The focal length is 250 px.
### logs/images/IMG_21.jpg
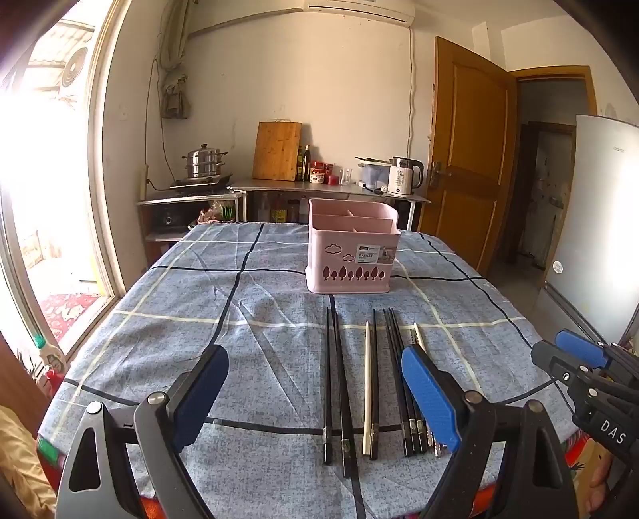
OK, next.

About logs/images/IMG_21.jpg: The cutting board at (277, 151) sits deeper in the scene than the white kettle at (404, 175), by 25.7 cm.
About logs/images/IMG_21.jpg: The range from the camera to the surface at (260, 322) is 33.2 cm.
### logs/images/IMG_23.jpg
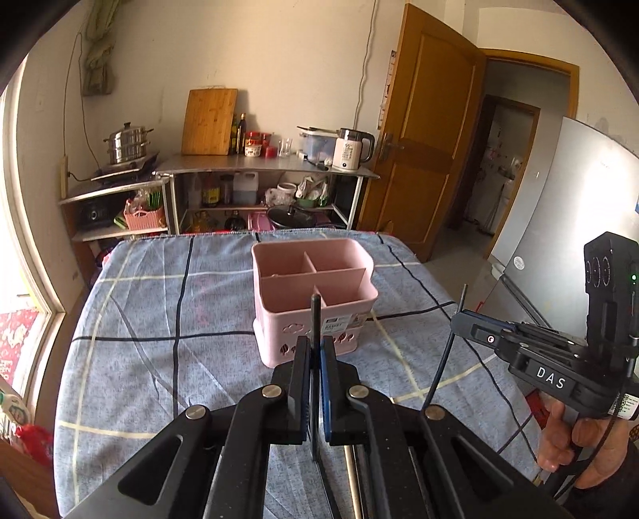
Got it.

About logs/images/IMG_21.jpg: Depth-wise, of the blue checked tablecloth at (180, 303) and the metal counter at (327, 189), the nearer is the blue checked tablecloth.
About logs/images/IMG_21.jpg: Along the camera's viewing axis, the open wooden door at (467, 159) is 129.8 cm out.
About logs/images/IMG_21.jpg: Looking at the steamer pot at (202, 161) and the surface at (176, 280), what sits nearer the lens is the surface at (176, 280).
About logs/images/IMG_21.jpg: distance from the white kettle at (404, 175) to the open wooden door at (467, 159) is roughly 56.2 cm
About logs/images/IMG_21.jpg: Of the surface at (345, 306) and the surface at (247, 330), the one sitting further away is the surface at (345, 306).
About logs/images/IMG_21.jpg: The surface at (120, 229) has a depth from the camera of 109.7 cm.
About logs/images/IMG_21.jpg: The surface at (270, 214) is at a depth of 167.8 cm.
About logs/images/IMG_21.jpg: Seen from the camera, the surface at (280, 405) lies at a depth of 22.2 cm.
